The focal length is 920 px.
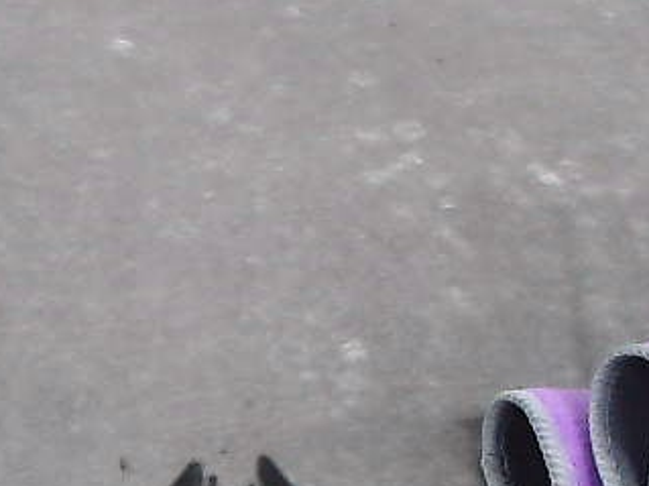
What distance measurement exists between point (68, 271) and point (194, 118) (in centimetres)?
12.1

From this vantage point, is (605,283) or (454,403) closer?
(454,403)

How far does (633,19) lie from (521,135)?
0.575 feet

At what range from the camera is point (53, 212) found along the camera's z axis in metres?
0.343

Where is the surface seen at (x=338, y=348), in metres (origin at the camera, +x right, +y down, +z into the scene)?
(0.005, 0.035, 0.304)

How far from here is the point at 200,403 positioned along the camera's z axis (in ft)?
0.903

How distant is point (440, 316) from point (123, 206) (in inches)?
5.02

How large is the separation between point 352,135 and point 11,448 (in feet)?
0.727

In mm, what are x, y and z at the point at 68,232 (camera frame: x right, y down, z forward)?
(-94, -4, 334)

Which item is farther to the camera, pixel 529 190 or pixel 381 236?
pixel 529 190

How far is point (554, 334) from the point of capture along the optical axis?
1.063 ft

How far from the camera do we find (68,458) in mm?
252

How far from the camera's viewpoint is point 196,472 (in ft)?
0.405

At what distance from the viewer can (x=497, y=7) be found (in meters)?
0.558

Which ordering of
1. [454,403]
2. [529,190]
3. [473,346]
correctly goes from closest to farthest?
[454,403] → [473,346] → [529,190]

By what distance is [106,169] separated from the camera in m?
0.372

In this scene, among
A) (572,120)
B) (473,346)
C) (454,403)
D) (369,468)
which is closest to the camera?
(369,468)

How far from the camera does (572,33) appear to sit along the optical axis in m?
0.538

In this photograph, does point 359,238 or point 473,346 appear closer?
point 473,346

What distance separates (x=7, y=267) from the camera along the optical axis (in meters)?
0.314

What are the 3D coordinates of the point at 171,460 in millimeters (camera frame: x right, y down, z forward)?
(-43, 62, 257)

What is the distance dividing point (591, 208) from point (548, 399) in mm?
156

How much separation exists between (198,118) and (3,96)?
89 millimetres
